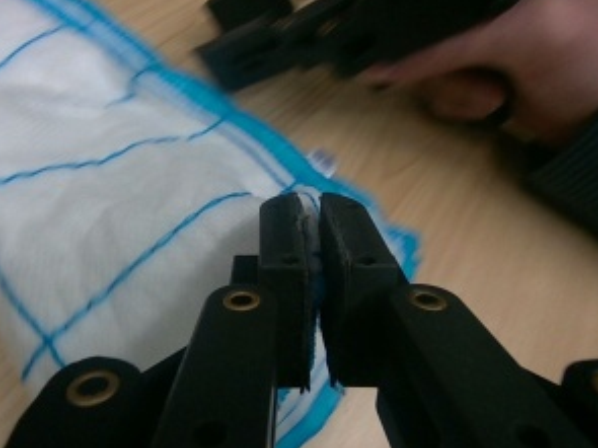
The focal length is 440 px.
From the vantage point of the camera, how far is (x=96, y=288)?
0.121m

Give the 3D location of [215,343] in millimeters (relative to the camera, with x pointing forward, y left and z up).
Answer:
(62, 12, -17)

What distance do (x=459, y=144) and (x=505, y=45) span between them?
0.224 ft

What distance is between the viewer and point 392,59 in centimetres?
16.6

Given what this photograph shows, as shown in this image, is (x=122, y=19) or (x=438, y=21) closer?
(x=438, y=21)

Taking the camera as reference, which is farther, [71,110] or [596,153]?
[596,153]

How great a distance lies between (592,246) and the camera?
21.8cm

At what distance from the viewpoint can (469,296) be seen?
0.185 meters

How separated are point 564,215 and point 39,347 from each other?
232 mm

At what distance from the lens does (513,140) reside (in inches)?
9.60

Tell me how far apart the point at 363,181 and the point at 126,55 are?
0.404 ft

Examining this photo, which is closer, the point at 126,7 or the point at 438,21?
the point at 438,21

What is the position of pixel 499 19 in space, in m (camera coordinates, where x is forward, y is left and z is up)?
(0.161, -0.071, 0.073)

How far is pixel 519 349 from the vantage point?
17.8cm

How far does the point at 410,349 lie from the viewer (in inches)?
2.52

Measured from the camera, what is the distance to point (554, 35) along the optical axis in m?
0.166

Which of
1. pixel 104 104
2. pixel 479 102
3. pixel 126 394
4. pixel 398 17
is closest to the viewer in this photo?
pixel 126 394

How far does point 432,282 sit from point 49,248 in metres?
0.143

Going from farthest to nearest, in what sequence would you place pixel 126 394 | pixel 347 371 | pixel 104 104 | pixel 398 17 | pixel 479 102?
pixel 479 102, pixel 104 104, pixel 398 17, pixel 347 371, pixel 126 394

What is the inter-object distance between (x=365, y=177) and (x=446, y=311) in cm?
13.6

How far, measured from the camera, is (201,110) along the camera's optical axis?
0.189 meters

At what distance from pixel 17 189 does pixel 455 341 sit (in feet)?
0.479

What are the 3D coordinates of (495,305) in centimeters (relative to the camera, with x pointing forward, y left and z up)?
(18.6, -8.0, -3.3)
